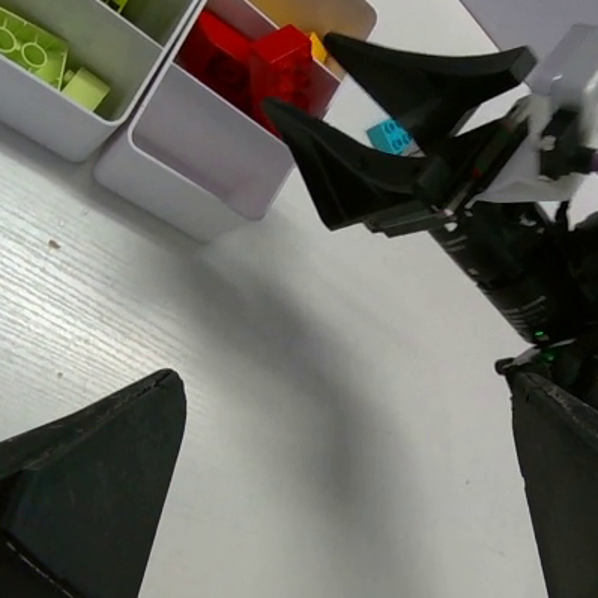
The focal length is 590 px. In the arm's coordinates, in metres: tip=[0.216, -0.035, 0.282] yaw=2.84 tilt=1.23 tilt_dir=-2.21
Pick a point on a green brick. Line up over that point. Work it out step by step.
Green brick: pixel (20, 41)
Going straight down, the gripper lands at: (44, 415)
Offset right in the picture ≈ -0.045 m
Offset up in the picture ≈ 0.208 m
Picture right, in the arm's axes = (cos(yaw), sin(yaw)) = (cos(2.84), sin(2.84)) = (-0.955, 0.297)
Picture up, in the arm's axes = (-sin(yaw), cos(yaw)) = (-0.297, -0.955)
Move = offset right × picture right + offset up × picture up = -0.045 × (-0.955, 0.297) + 0.208 × (-0.297, -0.955) = (-0.019, -0.212) m
New position = tip + move = (0.216, -0.035) + (-0.019, -0.212) = (0.197, -0.247) m
Distance to move = √((-0.019)² + (-0.212)²) = 0.213 m
Lined up before moving (within 0.02 m)? 0.213 ≥ 0.02, so no
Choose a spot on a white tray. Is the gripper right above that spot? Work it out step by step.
White tray: pixel (123, 48)
Going straight down, the gripper lands at: (44, 415)
Offset right in the picture ≈ -0.002 m
Offset up in the picture ≈ 0.201 m
Picture right, in the arm's axes = (cos(yaw), sin(yaw)) = (cos(2.84), sin(2.84)) = (-0.955, 0.297)
Picture up, in the arm's axes = (-sin(yaw), cos(yaw)) = (-0.297, -0.955)
Move = offset right × picture right + offset up × picture up = -0.002 × (-0.955, 0.297) + 0.201 × (-0.297, -0.955) = (-0.058, -0.193) m
New position = tip + move = (0.216, -0.035) + (-0.058, -0.193) = (0.158, -0.228) m
Distance to move = √((-0.058)² + (-0.193)²) = 0.202 m
Lined up (within 0.02 m)? 0.202 ≥ 0.02, so no
